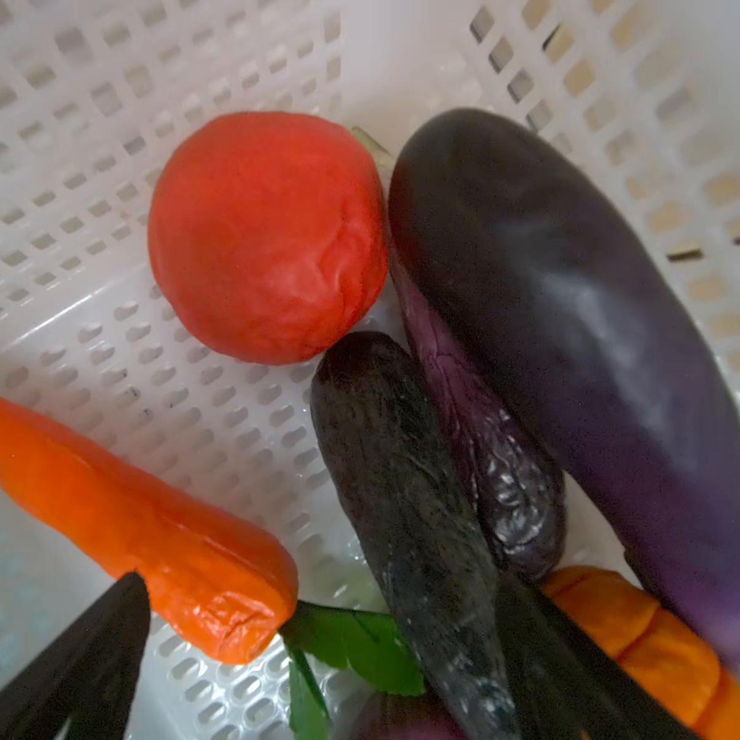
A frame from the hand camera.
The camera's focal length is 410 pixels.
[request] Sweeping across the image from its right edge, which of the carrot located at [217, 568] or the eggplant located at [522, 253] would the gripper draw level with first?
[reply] The eggplant
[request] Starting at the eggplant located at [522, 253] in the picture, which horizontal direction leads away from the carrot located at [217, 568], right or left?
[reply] Right
